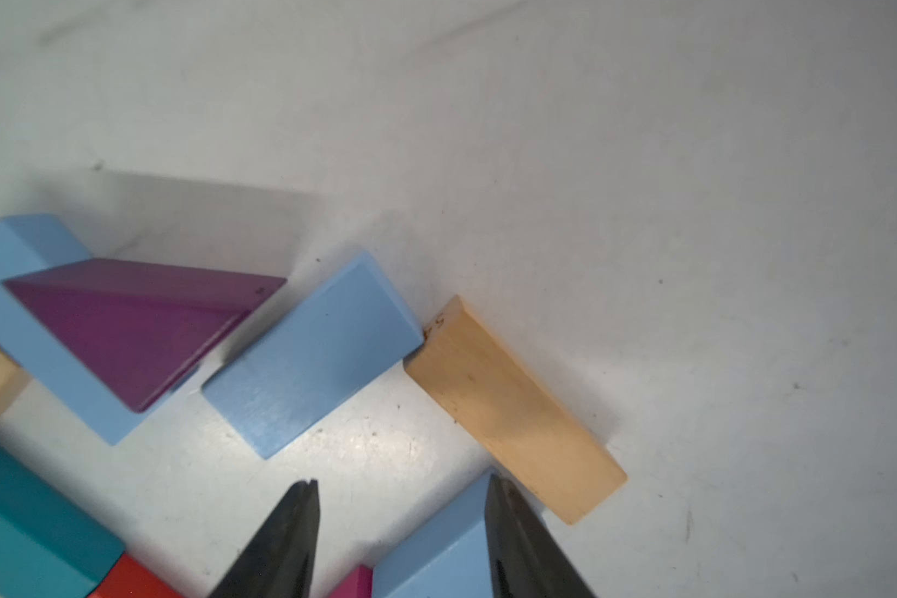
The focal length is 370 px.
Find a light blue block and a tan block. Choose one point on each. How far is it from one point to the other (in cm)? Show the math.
Light blue block: pixel (6, 260), depth ~ 9.4 cm
Tan block: pixel (508, 407), depth ~ 10.6 cm
Offset across the image ~ 13.8 cm
Depth offset = 10.6 - 9.4 = 1.2 cm
Total distance = sqrt(offset across the image**2 + depth offset**2) = sqrt(13.8**2 + 1.2**2) = 13.9 cm
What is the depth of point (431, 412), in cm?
12.3
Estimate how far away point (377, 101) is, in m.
0.101
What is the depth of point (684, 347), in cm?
11.8
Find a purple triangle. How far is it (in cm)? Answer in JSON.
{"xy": [136, 328], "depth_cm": 8.4}
